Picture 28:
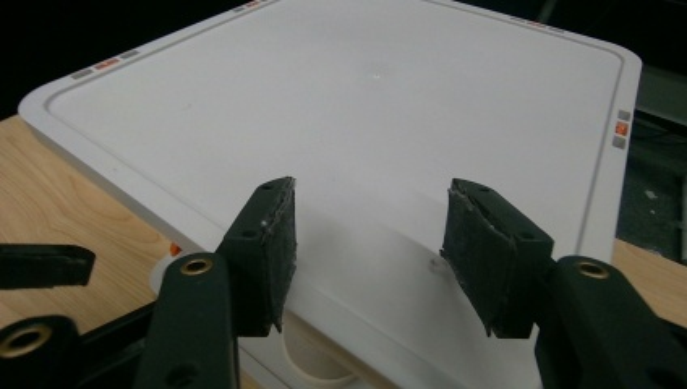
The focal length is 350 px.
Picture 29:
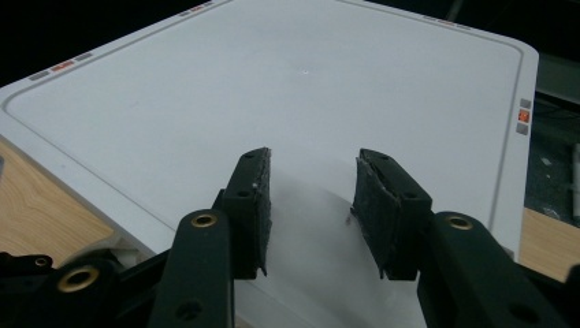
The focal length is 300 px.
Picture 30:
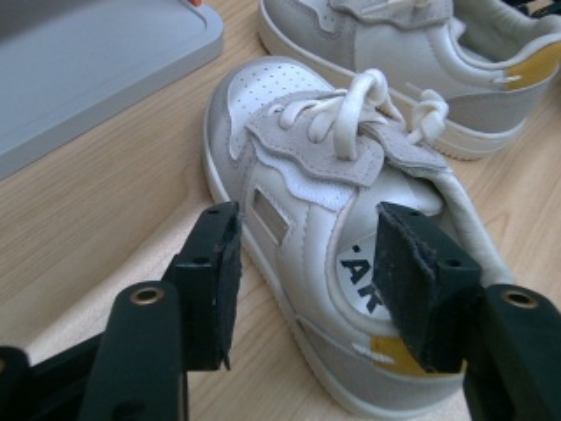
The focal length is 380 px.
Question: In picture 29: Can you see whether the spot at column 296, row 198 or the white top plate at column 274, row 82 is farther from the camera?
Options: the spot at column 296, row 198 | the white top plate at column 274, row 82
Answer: the white top plate at column 274, row 82

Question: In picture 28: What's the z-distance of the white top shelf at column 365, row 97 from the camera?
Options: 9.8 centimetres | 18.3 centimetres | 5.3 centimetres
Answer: 18.3 centimetres

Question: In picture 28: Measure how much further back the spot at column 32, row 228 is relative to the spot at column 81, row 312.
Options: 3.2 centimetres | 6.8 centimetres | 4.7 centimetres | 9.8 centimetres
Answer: 4.7 centimetres

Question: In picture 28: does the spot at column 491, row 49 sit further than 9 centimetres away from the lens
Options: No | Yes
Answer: Yes

